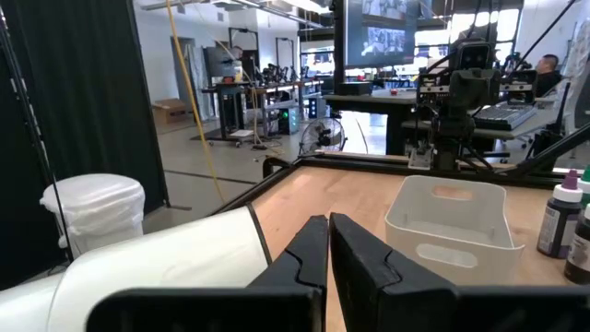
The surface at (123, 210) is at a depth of 4.3 feet.
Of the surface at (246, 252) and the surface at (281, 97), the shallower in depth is the surface at (246, 252).
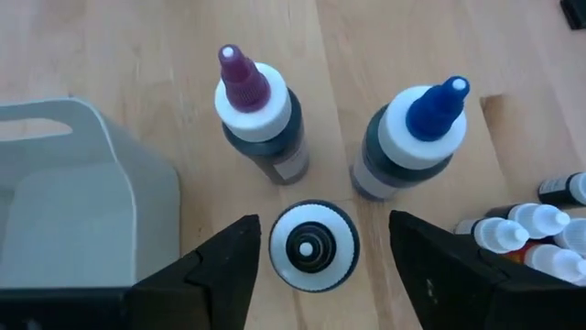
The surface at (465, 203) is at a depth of 0.6 feet.
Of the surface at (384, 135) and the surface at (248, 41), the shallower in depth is the surface at (384, 135).
